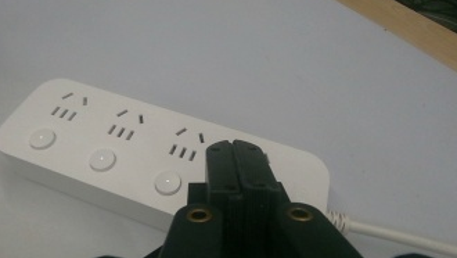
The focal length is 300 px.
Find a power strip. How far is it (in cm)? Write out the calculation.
Pixel: (100, 144)
Opposite edges: (145, 223), (178, 114)
Size in the image = sqrt((178 - 145)^2 + (223 - 114)^2) = 114 px
Actual size: about 7.2 cm
Depth = focal length * actual size / size in the image = 300 * 7.2 / 114 = 18.9 cm
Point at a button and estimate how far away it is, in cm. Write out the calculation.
Pixel: (168, 181)
Opposite edges: (155, 183), (180, 183)
Size in the image = 180 - 155 = 25 px
Actual size: about 1.4 cm
Depth = focal length * actual size / size in the image = 300 * 1.4 / 25 = 16.8 cm
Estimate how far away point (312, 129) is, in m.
0.235
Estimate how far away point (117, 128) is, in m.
0.191
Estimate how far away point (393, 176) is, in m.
0.213
